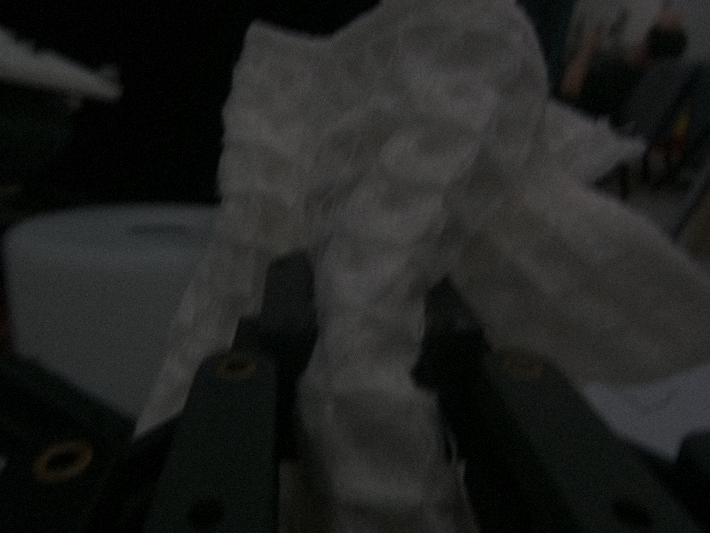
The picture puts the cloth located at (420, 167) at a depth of 3.4 inches.
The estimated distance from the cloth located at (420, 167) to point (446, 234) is 0.5 inches.
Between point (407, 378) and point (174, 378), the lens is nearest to point (407, 378).
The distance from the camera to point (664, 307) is 4.0 inches.
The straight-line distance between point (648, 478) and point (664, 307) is 2.2 inches.
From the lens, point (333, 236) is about 3.3 inches away.
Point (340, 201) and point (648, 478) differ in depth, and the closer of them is point (648, 478).
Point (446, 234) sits 3.4 inches from the camera.
